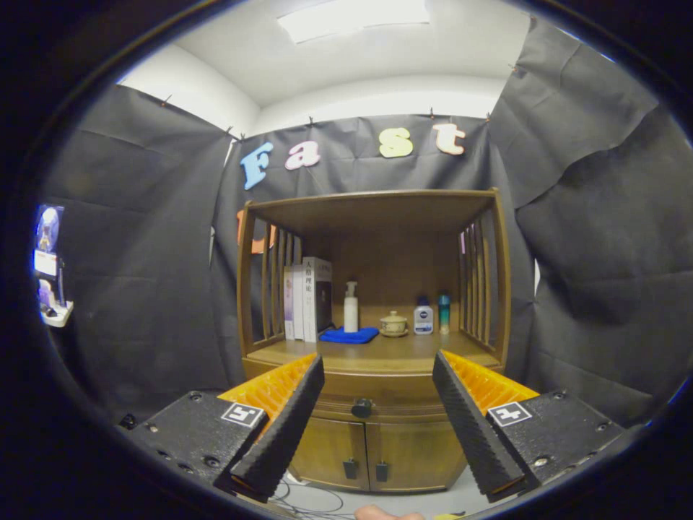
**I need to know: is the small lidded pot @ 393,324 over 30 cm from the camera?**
Yes.

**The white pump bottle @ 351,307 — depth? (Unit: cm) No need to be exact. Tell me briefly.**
Close to 72 cm.

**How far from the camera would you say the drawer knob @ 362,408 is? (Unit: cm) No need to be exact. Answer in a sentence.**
I'd say 36 cm.

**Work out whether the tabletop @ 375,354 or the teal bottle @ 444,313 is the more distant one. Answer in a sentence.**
The teal bottle is more distant.

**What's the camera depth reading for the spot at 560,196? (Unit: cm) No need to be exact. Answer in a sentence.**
The depth is 55 cm.

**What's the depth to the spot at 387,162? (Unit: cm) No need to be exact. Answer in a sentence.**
I'd estimate 118 cm.

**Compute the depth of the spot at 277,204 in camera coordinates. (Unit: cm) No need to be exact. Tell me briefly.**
Roughly 50 cm from the viewpoint.

